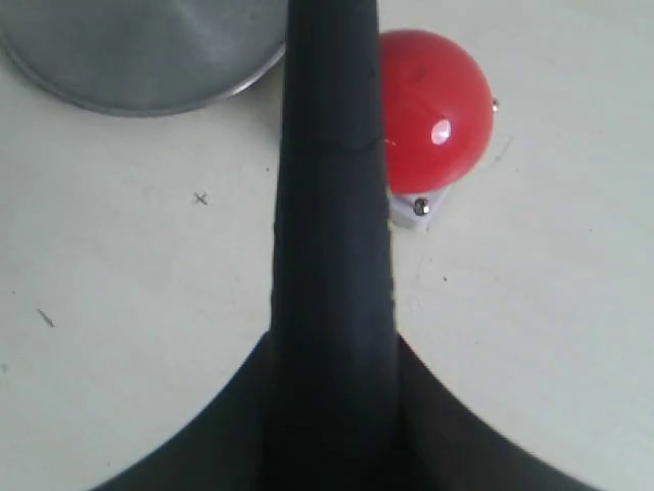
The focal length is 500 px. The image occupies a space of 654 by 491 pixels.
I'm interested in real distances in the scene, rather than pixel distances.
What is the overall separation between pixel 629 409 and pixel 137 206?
11.33 inches

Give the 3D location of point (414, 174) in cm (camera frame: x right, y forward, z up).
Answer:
(4.3, 24.3, 2.5)

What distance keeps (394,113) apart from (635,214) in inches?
6.26

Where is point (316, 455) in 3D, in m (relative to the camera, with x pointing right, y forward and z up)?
(-0.001, 0.069, -0.031)

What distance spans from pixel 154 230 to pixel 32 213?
72mm

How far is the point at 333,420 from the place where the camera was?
0.076 meters

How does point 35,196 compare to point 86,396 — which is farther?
point 35,196

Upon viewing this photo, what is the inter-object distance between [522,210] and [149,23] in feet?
0.831

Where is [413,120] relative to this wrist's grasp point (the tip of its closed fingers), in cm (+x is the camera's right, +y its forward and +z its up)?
(3.9, 11.2, 8.2)

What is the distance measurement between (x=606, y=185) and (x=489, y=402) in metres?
0.140

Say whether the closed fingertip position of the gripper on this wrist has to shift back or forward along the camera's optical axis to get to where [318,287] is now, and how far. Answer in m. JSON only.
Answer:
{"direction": "back", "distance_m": 0.040}

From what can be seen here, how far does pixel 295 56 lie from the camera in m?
0.095

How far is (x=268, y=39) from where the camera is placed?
303mm

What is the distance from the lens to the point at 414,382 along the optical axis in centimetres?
8.9

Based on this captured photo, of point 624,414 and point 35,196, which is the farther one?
point 35,196

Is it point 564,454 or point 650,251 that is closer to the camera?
point 564,454

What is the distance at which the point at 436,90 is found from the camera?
23.1 cm

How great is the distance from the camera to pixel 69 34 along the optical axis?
0.315 metres

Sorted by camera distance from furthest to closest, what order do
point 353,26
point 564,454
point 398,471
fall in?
point 564,454 → point 353,26 → point 398,471

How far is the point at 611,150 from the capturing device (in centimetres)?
29.6

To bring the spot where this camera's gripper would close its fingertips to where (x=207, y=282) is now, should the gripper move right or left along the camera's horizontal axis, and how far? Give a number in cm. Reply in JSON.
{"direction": "left", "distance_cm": 6.7}

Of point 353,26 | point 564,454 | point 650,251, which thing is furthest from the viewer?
point 650,251

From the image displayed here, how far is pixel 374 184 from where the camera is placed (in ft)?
0.288

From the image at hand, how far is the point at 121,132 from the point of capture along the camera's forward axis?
0.991 feet

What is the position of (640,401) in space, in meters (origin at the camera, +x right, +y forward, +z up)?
(0.163, 0.264, -0.091)

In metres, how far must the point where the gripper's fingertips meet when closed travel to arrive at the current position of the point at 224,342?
0.166

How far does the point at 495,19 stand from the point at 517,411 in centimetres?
23.1
